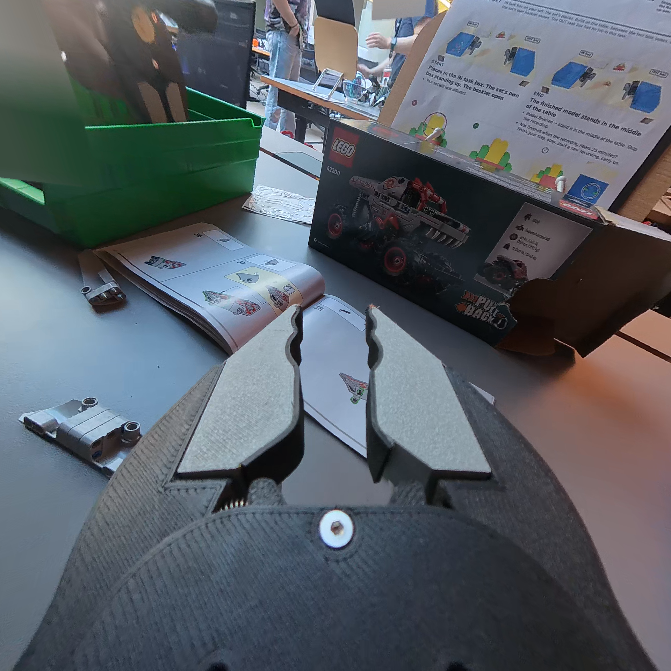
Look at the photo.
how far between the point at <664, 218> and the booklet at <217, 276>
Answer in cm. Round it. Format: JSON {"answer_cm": 171}
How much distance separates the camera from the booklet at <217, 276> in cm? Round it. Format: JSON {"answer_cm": 27}
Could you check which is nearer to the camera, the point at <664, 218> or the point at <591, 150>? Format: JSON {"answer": "point at <591, 150>"}
